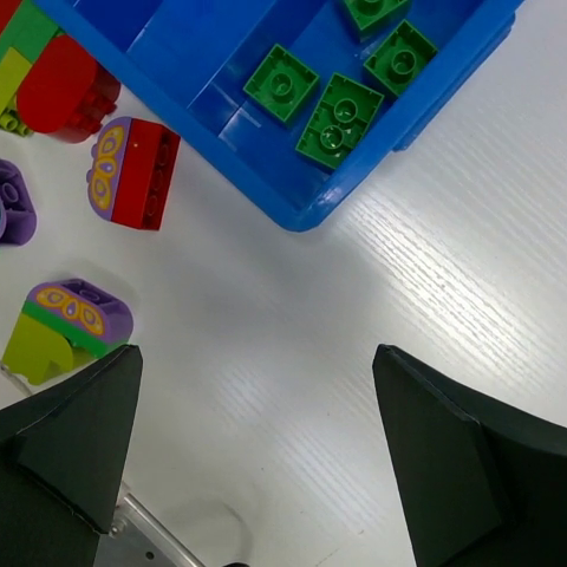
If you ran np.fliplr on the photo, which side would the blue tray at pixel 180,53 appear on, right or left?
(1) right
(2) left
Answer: 1
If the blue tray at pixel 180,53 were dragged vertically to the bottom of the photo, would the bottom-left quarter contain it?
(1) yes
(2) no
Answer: 1
